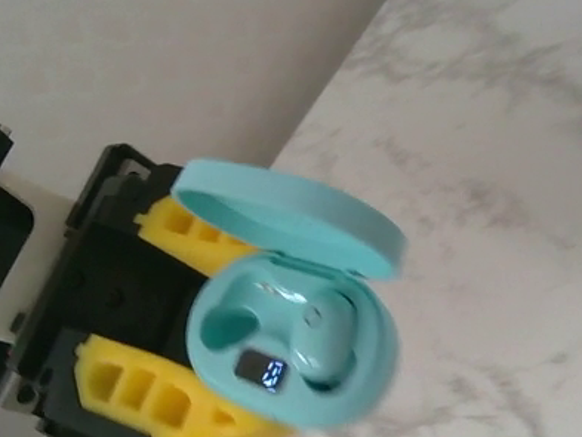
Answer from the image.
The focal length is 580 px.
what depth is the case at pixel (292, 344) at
13.8cm
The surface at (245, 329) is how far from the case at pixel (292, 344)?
2.8cm
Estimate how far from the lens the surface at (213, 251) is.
17.6cm
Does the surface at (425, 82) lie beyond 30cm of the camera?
Yes
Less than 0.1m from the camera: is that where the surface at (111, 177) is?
No
